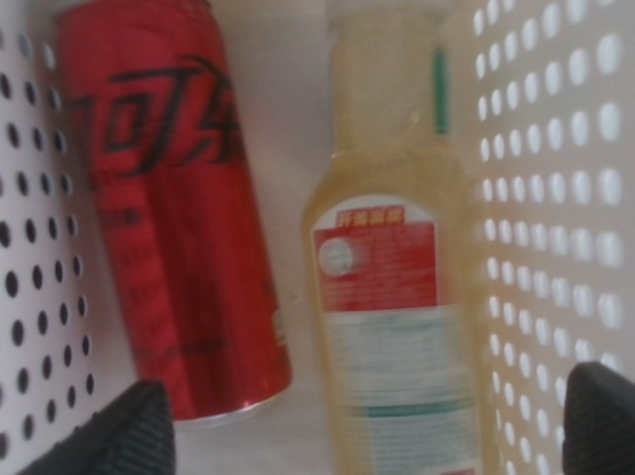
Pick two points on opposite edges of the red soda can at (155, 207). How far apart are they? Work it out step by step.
True span ≈ 5.3 cm
Opposite edges: (102, 221), (251, 184)
Apparent span = √((251 − 102)² + (221 − 184)²) = 154 px
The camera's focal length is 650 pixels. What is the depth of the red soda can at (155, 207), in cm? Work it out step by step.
Depth = focal length × true span / apparent span = 650 × 5.3 / 154 = 22.4 cm
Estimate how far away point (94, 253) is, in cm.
26.2
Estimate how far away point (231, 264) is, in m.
0.225
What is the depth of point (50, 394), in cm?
21.9
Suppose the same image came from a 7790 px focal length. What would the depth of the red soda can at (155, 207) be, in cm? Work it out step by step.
Depth = focal length × true span / apparent span = 7790 × 5.3 / 154 = 268.1 cm
